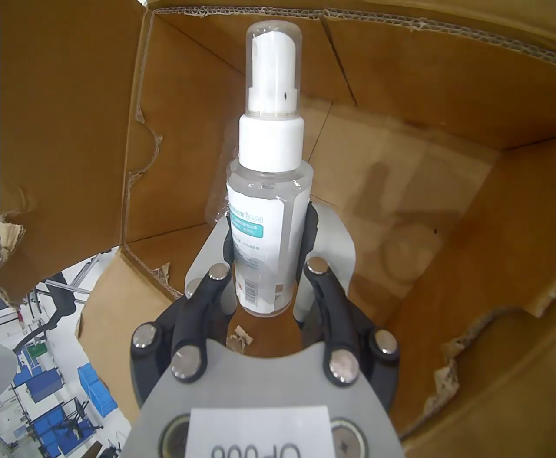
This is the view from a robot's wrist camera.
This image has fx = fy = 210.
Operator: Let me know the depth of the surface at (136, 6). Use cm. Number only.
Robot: 14.2
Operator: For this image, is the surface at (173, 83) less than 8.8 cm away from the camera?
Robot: No
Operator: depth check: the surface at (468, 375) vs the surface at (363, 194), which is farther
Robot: surface at (363, 194)
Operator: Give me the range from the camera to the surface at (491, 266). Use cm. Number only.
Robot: 11.9
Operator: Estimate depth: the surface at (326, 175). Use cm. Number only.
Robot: 25.2
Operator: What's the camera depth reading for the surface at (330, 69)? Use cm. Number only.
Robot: 15.6
